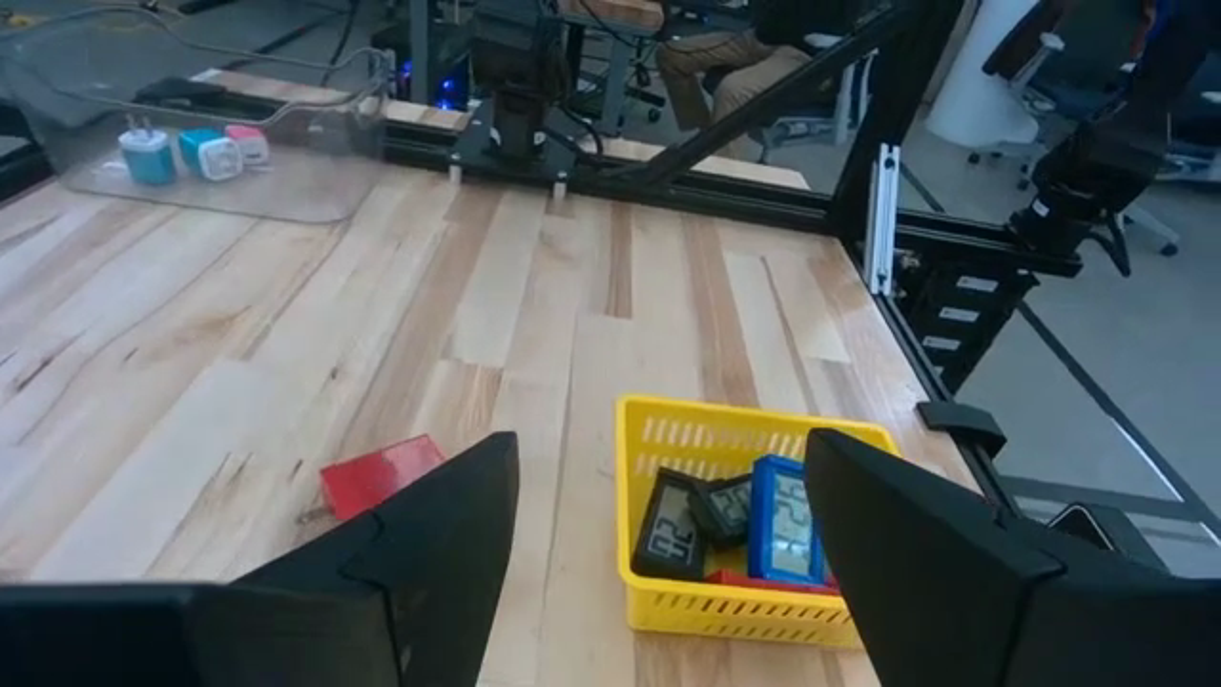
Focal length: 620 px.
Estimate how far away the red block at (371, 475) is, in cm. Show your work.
Real span ≈ 5.7 cm
Edge pixels: (325, 499), (434, 444)
Span in the image = √((434 − 325)² + (499 − 444)²) = 122 px
Depth = focal length × real span / span in the image = 620 × 5.7 / 122 = 29.0 cm
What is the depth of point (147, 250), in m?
0.456
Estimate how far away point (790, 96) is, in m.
0.607
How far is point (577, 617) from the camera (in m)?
0.292
